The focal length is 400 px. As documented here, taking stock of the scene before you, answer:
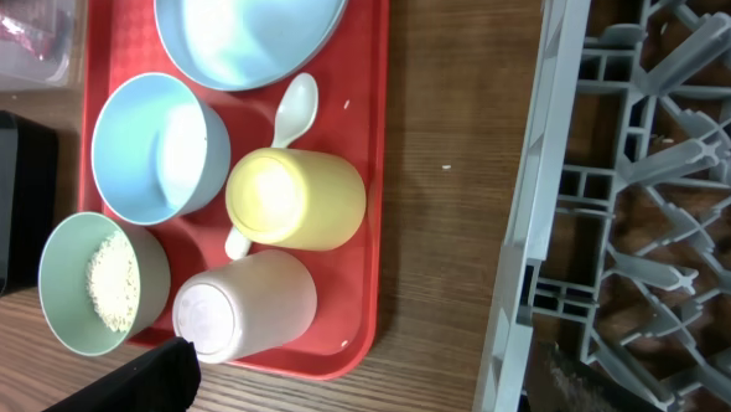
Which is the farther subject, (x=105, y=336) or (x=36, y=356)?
(x=36, y=356)

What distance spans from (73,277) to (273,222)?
0.258 metres

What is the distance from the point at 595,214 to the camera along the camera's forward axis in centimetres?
23.0

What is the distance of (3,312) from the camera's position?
0.430m

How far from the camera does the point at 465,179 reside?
0.282 metres

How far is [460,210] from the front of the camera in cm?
28.2

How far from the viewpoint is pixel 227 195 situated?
24.1 centimetres

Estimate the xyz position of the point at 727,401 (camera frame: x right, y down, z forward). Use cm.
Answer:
(18.5, 10.0, 20.6)

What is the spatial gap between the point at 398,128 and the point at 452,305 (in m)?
0.133

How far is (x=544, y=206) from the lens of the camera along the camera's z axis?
170 mm

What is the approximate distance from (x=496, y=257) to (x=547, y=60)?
0.129 meters

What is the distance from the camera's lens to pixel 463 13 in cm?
28.6

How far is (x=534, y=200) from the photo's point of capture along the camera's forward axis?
171 millimetres

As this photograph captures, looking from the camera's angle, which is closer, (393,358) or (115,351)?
(393,358)

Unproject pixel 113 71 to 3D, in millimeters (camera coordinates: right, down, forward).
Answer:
(-248, -132, 389)

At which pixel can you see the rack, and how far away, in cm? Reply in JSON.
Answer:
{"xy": [636, 175], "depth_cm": 22.4}

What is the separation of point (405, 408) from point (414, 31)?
0.275 meters

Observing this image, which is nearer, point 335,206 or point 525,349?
point 525,349
